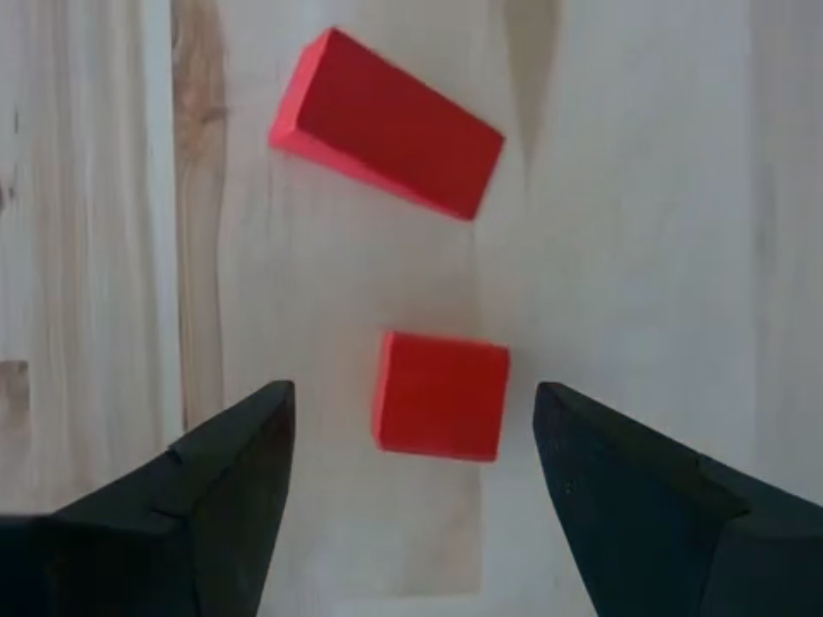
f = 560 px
How much up or down, in gripper terms, separates the jaws' aim from the red bar in centimeters? Reply in plain English.

Move 5.2 cm up.

The red bar: how far in front of the fingers, along the direction the hand points in centimeters? Reply in plain English.

The red bar is 6.6 cm ahead.

State the distance between the gripper fingertips and the small red cube. (in centimeters) Reply in plain English.

The small red cube is 3.3 cm away.

How far should you strafe to line up with the red bar in centimeters? Reply in plain English.

From here, 0.6 cm left.

